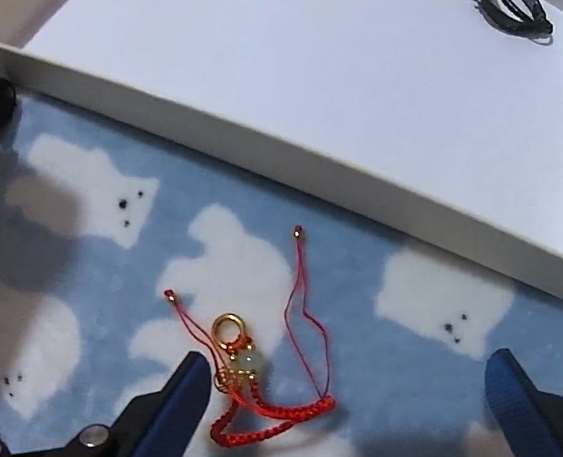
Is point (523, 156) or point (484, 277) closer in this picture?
point (484, 277)

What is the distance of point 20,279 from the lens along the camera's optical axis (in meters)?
0.144

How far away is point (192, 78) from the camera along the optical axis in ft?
0.589

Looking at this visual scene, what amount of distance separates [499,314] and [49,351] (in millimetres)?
180

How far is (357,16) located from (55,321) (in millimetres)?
207

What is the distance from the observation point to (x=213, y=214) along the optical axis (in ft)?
0.515

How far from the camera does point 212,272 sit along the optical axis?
14.9cm

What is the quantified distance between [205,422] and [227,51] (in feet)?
0.535

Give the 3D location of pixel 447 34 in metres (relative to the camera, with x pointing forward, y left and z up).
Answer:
(0.198, -0.090, 0.112)

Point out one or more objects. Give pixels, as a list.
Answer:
- red cord charm (279, 412)

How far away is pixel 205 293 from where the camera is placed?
0.146m

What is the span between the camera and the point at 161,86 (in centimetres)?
17.8

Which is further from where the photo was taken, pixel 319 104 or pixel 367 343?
pixel 319 104

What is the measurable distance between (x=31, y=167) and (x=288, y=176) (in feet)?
0.398

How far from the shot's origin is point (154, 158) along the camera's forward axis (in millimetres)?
165

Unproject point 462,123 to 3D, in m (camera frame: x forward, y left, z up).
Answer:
(0.176, -0.085, 0.052)

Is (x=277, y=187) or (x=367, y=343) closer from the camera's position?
(x=367, y=343)

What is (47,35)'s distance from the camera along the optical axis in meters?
0.192
